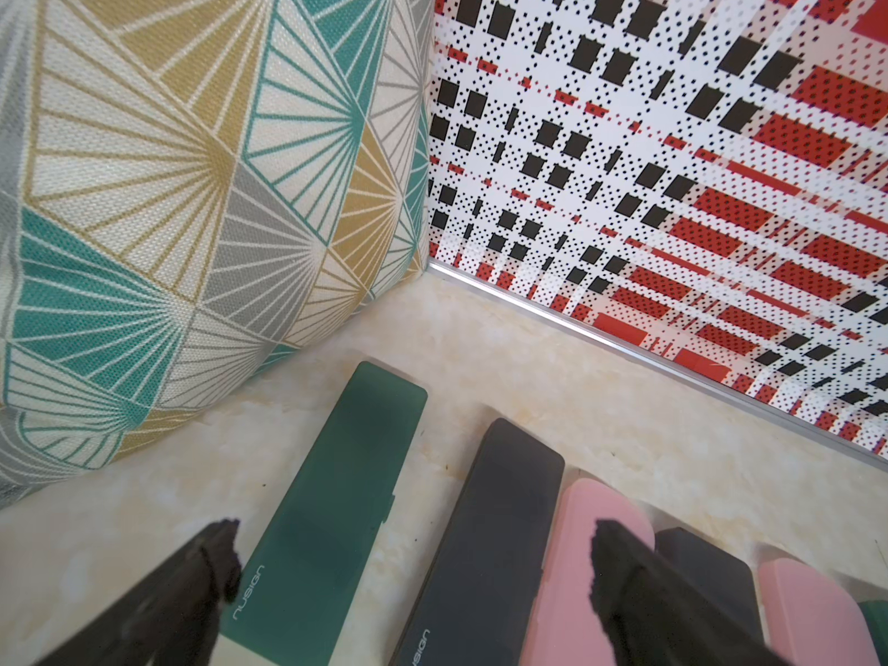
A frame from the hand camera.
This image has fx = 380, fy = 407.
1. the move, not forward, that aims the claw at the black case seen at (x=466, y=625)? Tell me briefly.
That's 3.5 cm right and 17.4 cm down.
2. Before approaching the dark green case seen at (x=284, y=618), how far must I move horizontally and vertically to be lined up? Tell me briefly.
Go 7.4 cm left and 15.4 cm down.
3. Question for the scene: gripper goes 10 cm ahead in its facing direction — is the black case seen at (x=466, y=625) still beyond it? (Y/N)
N
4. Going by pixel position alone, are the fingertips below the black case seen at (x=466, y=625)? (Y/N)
N.
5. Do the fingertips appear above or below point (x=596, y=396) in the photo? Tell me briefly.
In the photo, the fingertips are below point (x=596, y=396).
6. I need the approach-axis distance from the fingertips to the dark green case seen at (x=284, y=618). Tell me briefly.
It's 6.2 cm.
